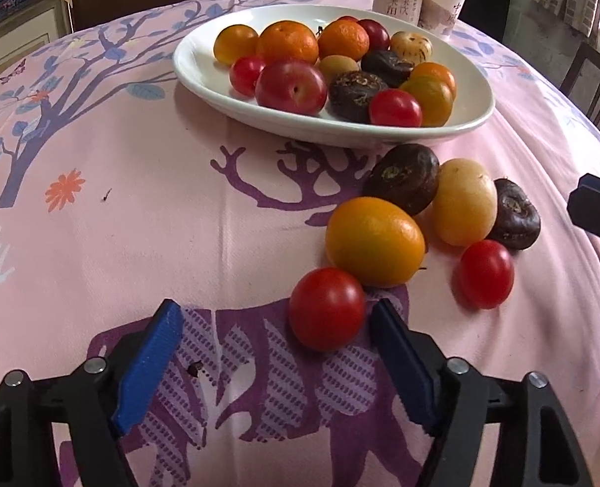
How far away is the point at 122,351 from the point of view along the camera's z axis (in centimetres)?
7.6

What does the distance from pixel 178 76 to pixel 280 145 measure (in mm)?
79

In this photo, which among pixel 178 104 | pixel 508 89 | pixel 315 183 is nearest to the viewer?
pixel 315 183

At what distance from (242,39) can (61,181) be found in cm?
16.7

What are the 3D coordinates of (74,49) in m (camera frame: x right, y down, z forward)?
(-0.309, -0.267, 0.271)

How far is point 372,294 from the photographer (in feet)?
0.42

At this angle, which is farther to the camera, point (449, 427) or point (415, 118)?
point (415, 118)

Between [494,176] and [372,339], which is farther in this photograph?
[494,176]

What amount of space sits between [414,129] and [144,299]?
14.8 centimetres

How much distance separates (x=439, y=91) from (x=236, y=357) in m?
0.18

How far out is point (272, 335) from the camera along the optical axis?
0.12 m

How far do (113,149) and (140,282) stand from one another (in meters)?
0.10

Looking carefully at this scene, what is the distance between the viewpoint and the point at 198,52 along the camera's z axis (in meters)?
0.20

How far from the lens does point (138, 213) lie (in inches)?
5.54

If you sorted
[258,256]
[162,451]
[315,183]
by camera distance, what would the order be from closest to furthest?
[162,451], [258,256], [315,183]

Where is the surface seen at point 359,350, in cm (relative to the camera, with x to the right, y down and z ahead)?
(2.4, 4.3, 11.6)

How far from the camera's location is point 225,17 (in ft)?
0.75

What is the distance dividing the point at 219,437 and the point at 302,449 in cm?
3.1

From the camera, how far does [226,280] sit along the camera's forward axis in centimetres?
12.7

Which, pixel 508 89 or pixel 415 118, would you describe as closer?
pixel 415 118

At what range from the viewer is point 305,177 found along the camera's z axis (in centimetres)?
16.1

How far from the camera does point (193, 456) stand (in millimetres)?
88

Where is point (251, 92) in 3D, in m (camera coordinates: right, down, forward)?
(-0.031, -0.100, 0.183)
